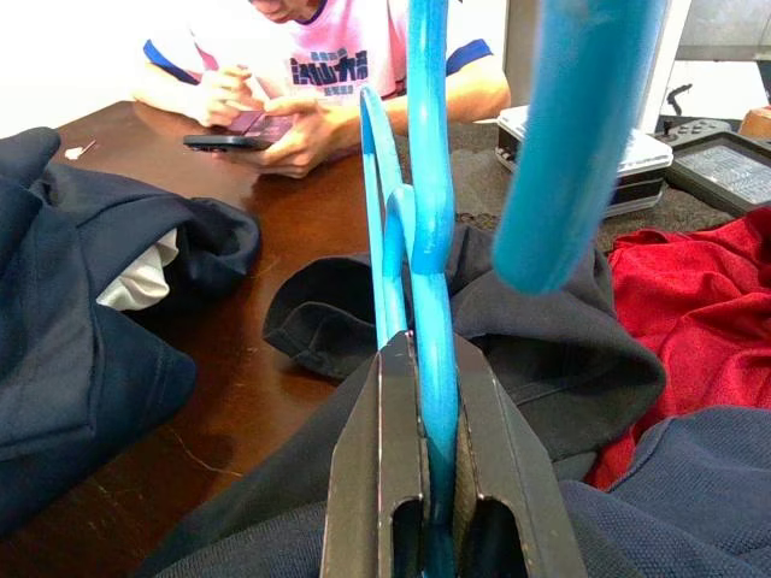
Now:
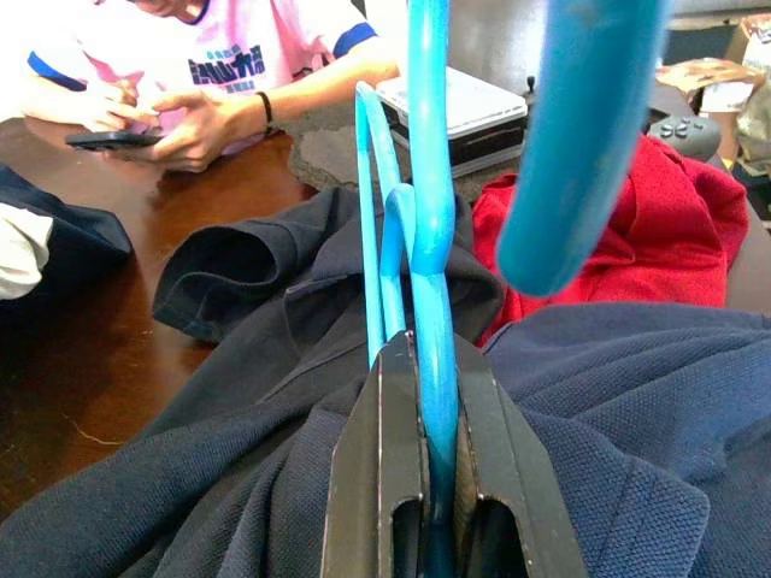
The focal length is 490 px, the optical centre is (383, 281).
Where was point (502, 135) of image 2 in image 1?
[642, 186]
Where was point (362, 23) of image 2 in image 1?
[478, 40]
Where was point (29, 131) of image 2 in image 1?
[136, 116]
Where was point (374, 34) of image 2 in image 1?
[489, 52]
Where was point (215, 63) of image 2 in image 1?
[318, 64]
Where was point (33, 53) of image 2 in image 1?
[148, 42]
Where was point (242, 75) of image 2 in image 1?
[343, 79]
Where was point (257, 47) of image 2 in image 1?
[363, 53]
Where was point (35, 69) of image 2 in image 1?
[149, 57]
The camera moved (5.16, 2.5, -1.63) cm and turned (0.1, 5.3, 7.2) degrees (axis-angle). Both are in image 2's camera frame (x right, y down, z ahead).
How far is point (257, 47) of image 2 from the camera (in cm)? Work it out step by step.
In image 1: (363, 53)
Lens distortion: small
Without the rotation = (363, 53) rotated by (-0.1, -5.3, -7.2) degrees = (289, 59)
Parallax in x = 289 - 257 = 32 px
Pixels from centre = 289 - 383 = -94 px
Depth = (focal length * move right - pixels from centre * move ahead) / parallax = (490 * 5.16 - (-94) * (-1.63)) / 32 = (2528.4 - 153.22) / 32 = 2375.18 / 32 = 74.2 cm
